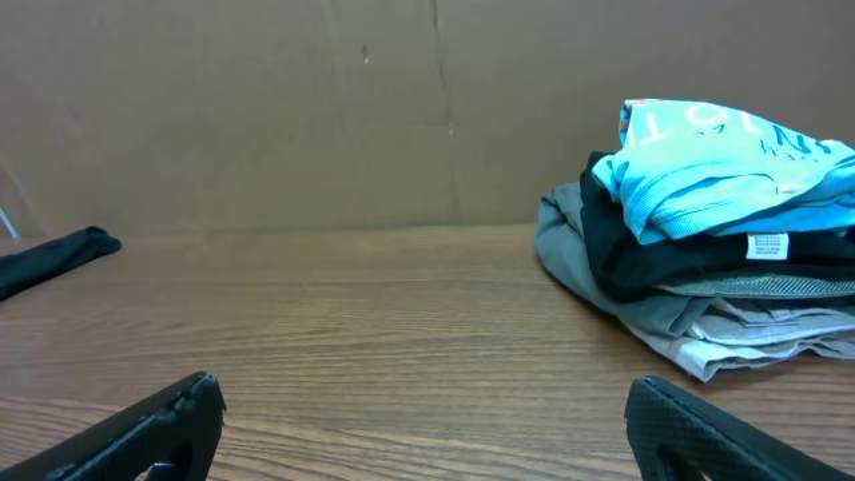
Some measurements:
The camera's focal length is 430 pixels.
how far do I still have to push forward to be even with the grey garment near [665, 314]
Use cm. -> 20.3 centimeters
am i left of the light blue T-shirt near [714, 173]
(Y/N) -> Y
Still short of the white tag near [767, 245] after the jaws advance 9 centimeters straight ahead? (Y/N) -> Y
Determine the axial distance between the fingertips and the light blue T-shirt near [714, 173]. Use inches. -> 9.5 inches
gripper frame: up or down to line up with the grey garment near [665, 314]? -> down
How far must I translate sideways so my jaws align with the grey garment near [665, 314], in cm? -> 18.2 centimeters to the right
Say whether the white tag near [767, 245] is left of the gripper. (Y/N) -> N
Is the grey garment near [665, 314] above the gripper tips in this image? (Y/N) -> Y
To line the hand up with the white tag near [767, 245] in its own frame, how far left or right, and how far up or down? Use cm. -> 23.8 centimeters to the right, then 5.7 centimeters down
